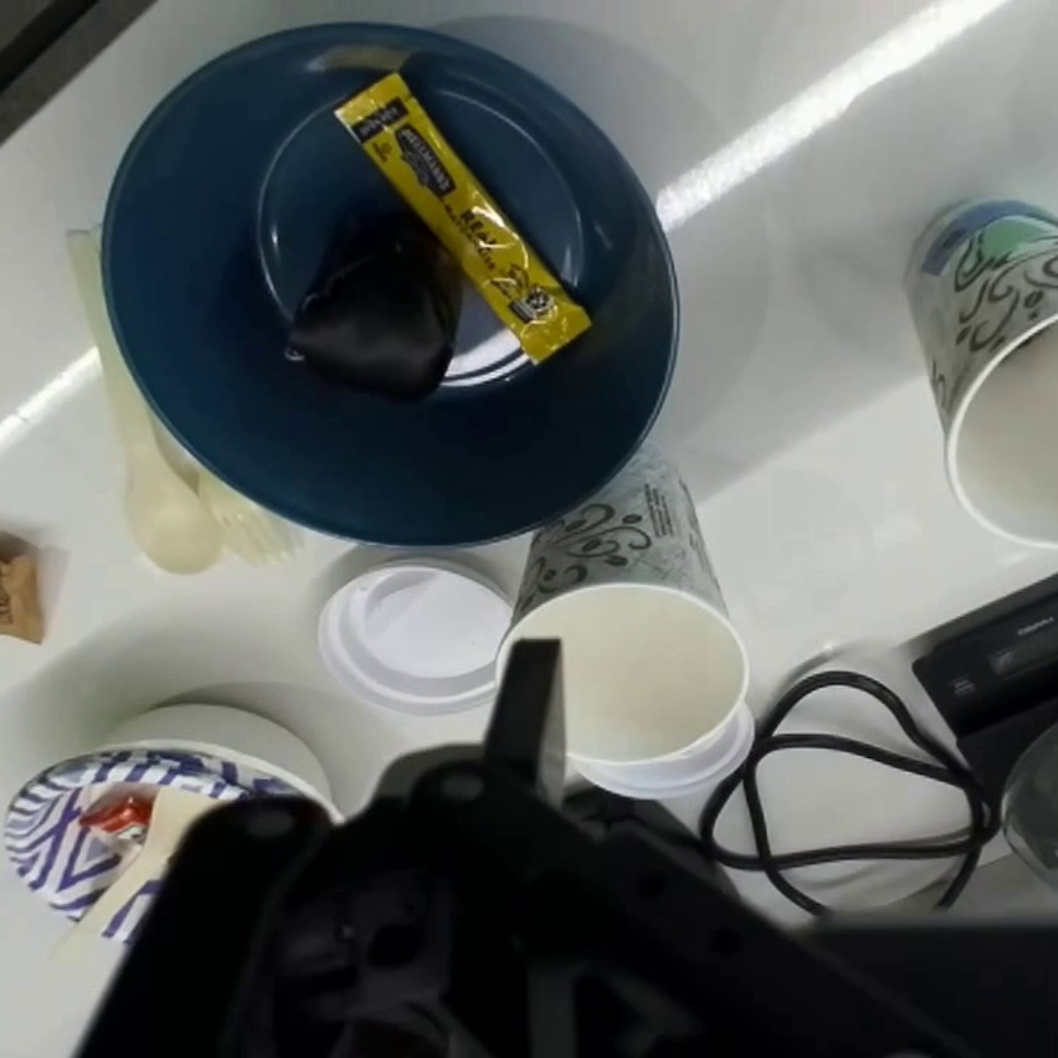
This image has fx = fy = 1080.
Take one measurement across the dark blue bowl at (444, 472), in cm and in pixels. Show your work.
Real size ≈ 17.3 cm
Opposite edges: (106, 285), (675, 285)
Size in the image = 675 - 106 = 569 px
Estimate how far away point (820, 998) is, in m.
0.08
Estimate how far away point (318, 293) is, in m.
0.34
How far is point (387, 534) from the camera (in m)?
0.38
